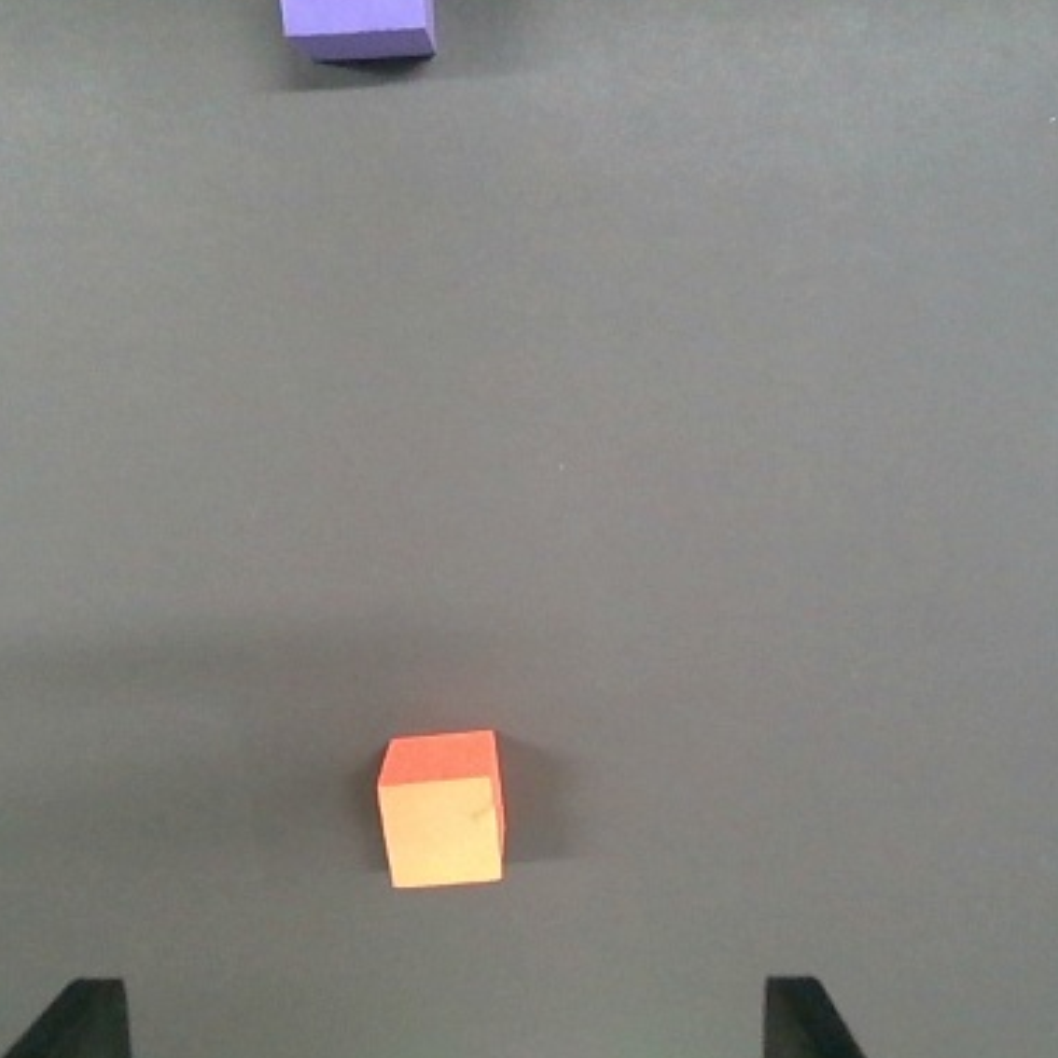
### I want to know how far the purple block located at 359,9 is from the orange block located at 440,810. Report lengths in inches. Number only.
14.7

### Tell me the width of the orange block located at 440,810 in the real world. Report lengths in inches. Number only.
2.6

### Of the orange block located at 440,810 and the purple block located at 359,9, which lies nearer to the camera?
purple block

